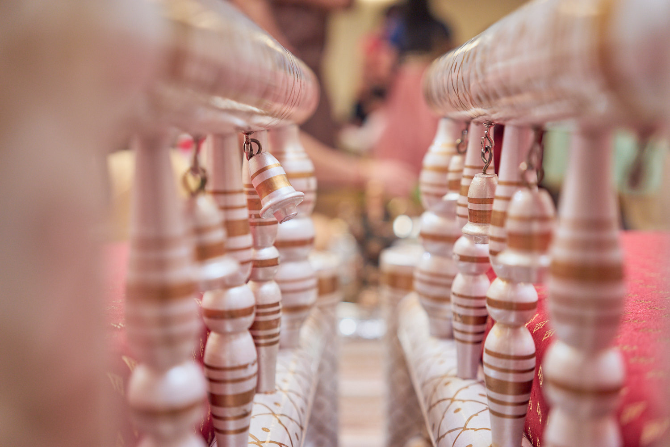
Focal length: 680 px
distance from the metal hook seen at 195,171 to the white and gold spindle seen at 264,283 is roughly 7.0 in
For the metal hook seen at 195,171 versus the white and gold spindle seen at 264,283, closer to the camera is the metal hook.
The distance of the surface at 80,224 from the hanging bell seen at 210,243 is about 2.7 in.
